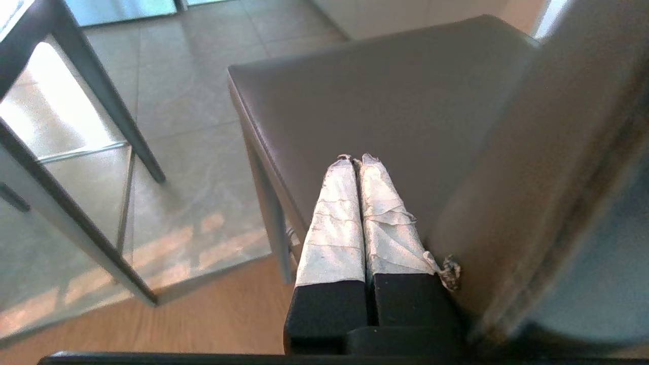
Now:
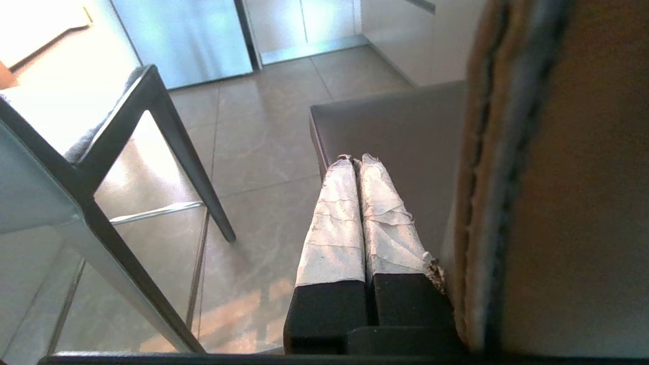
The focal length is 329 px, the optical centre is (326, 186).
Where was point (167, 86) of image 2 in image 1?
[80, 23]
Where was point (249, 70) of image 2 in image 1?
[172, 10]
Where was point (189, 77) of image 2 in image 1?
[104, 15]
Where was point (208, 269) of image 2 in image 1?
[137, 209]
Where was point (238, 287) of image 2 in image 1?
[169, 223]
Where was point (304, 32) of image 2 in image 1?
out of view
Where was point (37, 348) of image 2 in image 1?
out of view
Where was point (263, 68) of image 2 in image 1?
[188, 9]
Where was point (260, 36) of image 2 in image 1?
out of view
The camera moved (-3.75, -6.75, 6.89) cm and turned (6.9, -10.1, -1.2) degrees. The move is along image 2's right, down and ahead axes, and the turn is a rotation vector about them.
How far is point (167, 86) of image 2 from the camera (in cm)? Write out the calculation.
Same point in image 1: (80, 23)
Lens distortion: small
Corrected for the turn = (80, 23) rotated by (-6.9, 10.1, 1.2) degrees = (172, 79)
Disparity in y = 79 − 86 = -7 px, too small to triangulate
Depth by eye ≈ 200.0 cm
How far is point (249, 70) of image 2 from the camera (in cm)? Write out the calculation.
Same point in image 1: (172, 10)
Lens distortion: small
Corrected for the turn = (172, 10) rotated by (-6.9, 10.1, 1.2) degrees = (247, 65)
Disparity in y = 65 − 70 = -5 px, too small to triangulate
Depth by eye ≈ 204.9 cm
